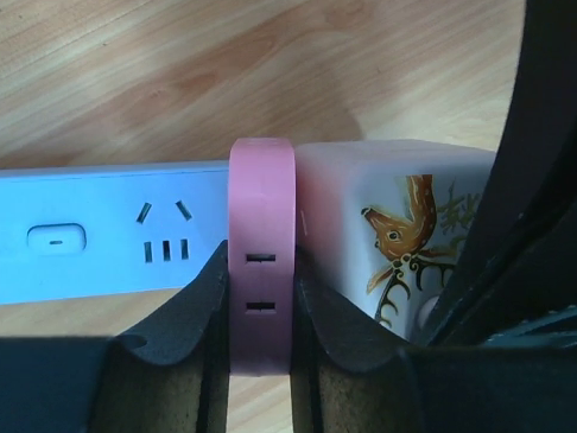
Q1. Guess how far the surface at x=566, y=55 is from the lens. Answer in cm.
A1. 6.8 cm

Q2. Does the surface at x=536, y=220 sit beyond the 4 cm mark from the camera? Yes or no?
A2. yes

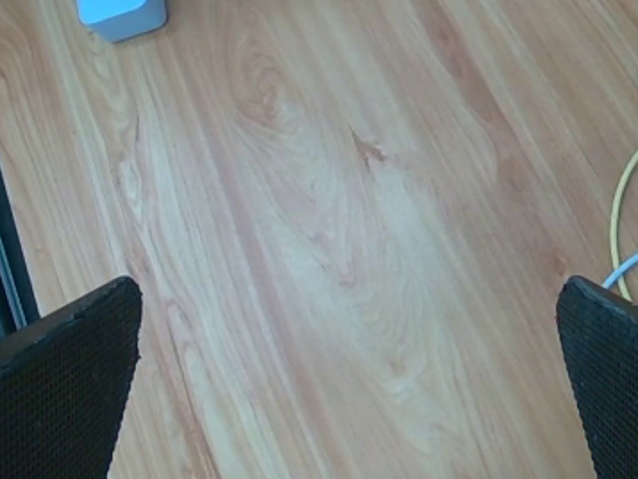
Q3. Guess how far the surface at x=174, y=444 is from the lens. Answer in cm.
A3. 35.4 cm

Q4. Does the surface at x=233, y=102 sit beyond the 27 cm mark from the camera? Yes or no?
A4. yes

